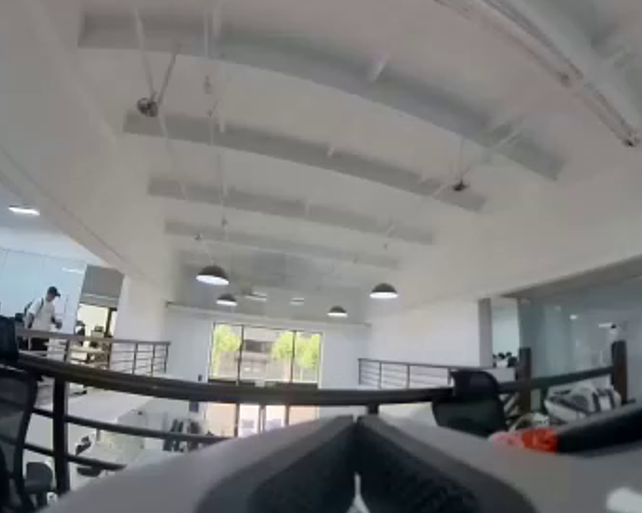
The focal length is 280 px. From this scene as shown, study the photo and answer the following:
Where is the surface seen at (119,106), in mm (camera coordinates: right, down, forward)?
(-2482, -1855, 2955)

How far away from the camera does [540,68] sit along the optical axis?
5.933ft

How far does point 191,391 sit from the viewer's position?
104.3 centimetres

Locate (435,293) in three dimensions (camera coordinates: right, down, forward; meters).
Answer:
(2.307, 0.737, 5.434)

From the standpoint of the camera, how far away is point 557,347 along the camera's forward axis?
169.32 inches

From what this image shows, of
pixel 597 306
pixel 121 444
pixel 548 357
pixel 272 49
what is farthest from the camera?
pixel 121 444

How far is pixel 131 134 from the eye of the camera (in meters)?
3.376

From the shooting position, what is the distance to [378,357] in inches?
254.83

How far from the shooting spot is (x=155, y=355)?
6.007m

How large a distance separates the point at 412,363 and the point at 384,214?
10.137 feet

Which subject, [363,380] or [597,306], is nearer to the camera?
[597,306]

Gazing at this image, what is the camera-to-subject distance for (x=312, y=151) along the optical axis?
3.833 m

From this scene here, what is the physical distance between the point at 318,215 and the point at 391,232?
150.2 centimetres

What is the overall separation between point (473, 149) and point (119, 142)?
15.414 feet

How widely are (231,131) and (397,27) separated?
2408 millimetres

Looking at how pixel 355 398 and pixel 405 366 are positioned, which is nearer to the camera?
pixel 355 398

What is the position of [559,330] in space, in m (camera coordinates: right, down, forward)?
(4.646, 1.419, 4.353)

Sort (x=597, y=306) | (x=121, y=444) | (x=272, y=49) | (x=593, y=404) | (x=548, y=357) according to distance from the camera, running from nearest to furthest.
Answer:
(x=593, y=404), (x=272, y=49), (x=597, y=306), (x=548, y=357), (x=121, y=444)

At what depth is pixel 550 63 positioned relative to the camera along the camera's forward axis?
67.57 inches

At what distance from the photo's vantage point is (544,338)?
458.9 centimetres

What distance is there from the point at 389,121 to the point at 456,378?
2952 mm

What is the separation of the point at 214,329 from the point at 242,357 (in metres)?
0.995

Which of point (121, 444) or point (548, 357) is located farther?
point (121, 444)
